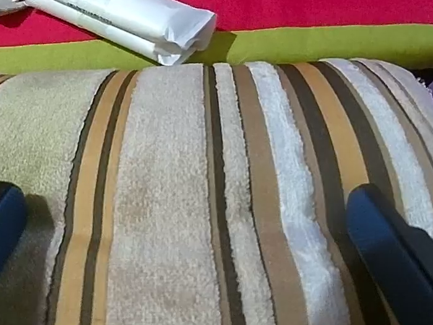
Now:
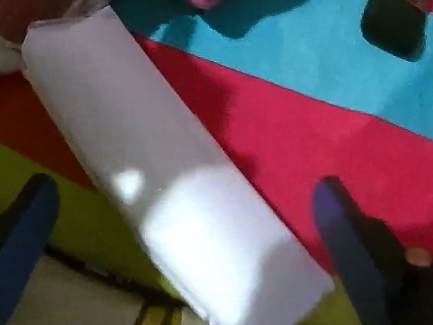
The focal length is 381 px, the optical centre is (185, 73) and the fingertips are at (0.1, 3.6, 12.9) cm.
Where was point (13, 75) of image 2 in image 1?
[23, 9]
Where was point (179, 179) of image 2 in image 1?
out of view
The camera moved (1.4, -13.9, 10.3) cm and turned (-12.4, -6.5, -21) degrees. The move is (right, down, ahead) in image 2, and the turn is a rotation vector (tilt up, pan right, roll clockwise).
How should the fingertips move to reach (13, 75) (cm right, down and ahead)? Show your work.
Match in image 1: (23, 9)
Lens distortion: large, but it has little effect on this depth
With the camera's turn undone = (23, 9) rotated by (12.4, 6.5, 21) degrees = (111, -124)
Disparity in y = -124 - 75 = -199 px
Pixels from centre = -124 - 73 = -197 px
Depth = (focal length · move down - pixels from centre · move ahead) / disparity = (381 · (-13.9) - (-197) · 10.3) / (-199) = (-5295.9 - (-2029.1)) / (-199) = -3266.8 / (-199) = 16.4 cm
Right of the camera ≈ -8.0 cm
Down from the camera ≈ 0.1 cm
Offset = (right, down, depth) - fingertips = (-8.0, 0.1, 16.4) - (0.1, 3.6, 12.9) = (-8.1, -3.5, 3.5) cm
Between the fingers? no
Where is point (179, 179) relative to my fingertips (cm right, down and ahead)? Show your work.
Match in image 1: out of view, so can't triangulate
Estimated depth ≈ 11.1 cm
Right of the camera = (x - centre x) · depth / focal length = (179 - 185) · 11.1 / 381 = -0.2 cm
Down from the camera = (y - centre y) · depth / focal length = (179 - 73) · 11.1 / 381 = 3.1 cm
Offset = (right, down, depth) - fingertips = (-0.2, 3.1, 11.1) - (0.1, 3.6, 12.9) = (-0.3, -0.5, -1.8) cm
Between the fingers? yes
